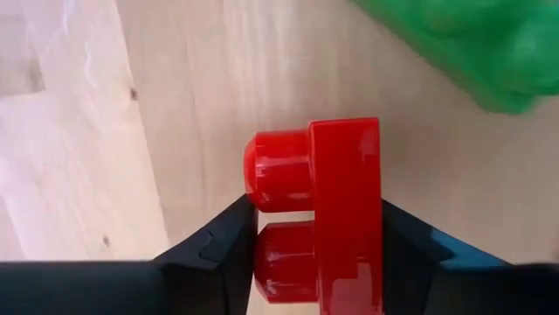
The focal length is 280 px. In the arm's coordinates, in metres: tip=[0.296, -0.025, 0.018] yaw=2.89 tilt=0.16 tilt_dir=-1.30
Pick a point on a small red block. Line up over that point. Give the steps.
Small red block: at (336, 214)
Going straight down, the gripper lands at: (308, 209)
Offset right in the picture ≈ 0.008 m
Offset up in the picture ≈ 0.009 m
Picture right, in the arm's axes = (cos(yaw), sin(yaw)) = (cos(2.89), sin(2.89)) = (-0.969, 0.249)
Picture up, in the arm's axes = (-sin(yaw), cos(yaw)) = (-0.249, -0.969)
Move = offset right · picture right + offset up · picture up = 0.008 · (-0.969, 0.249) + 0.009 · (-0.249, -0.969) = (-0.010, -0.007) m
Goal = tip + move = (0.296, -0.025) + (-0.010, -0.007) = (0.286, -0.032) m
Length of the move = √((-0.010)² + (-0.007)²) = 0.012 m
Lined up already (within 0.02 m)? 0.012 < 0.02, so yes
